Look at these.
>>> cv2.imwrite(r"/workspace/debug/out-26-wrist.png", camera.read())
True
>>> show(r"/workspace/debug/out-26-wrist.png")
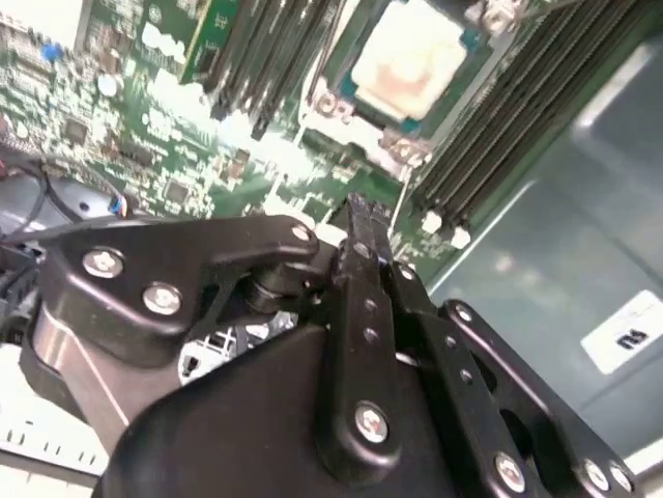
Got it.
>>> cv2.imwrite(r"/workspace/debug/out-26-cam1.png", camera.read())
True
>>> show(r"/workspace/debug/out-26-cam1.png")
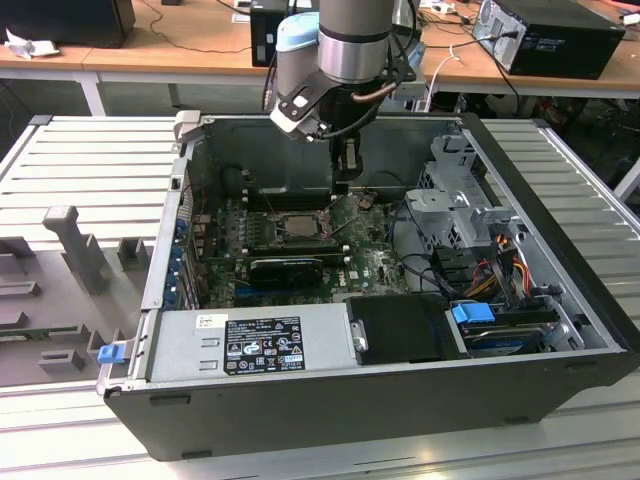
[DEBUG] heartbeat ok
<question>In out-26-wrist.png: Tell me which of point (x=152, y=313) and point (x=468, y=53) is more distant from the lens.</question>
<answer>point (x=468, y=53)</answer>
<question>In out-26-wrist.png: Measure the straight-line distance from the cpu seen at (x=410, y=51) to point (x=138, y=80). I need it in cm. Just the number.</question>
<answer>13.2</answer>
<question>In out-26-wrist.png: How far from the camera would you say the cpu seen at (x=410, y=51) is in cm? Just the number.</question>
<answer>18.6</answer>
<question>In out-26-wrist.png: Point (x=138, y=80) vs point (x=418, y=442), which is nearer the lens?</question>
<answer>point (x=418, y=442)</answer>
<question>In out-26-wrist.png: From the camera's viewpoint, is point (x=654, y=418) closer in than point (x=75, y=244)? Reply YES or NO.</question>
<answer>NO</answer>
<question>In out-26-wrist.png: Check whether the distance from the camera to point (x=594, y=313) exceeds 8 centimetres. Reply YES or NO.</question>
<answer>YES</answer>
